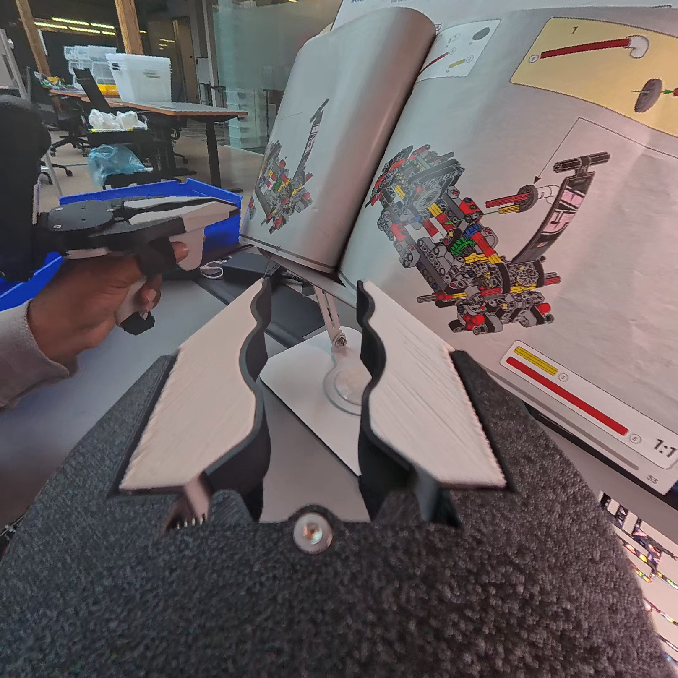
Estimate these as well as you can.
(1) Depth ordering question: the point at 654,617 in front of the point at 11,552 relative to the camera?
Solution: No
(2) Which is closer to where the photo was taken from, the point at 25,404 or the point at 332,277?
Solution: The point at 332,277
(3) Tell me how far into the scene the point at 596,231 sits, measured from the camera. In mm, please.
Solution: 183mm
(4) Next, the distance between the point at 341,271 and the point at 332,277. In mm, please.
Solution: 18mm
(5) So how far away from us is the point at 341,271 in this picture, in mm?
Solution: 270mm
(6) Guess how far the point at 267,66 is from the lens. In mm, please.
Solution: 4431mm
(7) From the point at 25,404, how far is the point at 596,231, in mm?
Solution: 523mm
